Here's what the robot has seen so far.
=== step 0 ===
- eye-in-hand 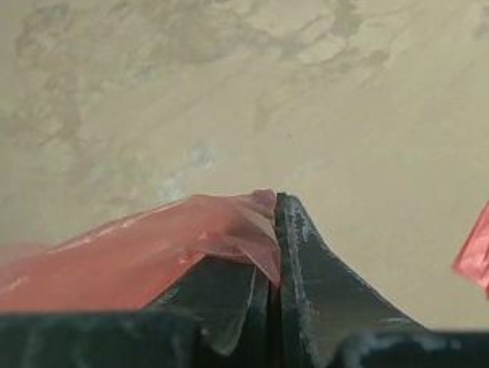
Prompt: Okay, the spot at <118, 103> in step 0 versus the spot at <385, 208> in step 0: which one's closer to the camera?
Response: The spot at <385, 208> in step 0.

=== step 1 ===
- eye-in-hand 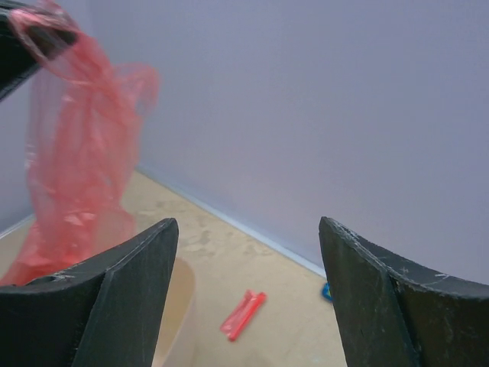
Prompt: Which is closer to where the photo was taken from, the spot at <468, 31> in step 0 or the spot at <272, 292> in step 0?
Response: The spot at <272, 292> in step 0.

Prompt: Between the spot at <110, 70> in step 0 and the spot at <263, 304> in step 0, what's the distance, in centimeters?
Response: 55.2 centimetres.

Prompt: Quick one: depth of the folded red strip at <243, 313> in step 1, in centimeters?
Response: 65.4 centimetres.

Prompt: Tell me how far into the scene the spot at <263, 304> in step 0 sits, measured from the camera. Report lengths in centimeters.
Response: 8.6 centimetres.

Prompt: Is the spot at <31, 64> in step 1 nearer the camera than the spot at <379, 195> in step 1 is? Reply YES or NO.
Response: YES.

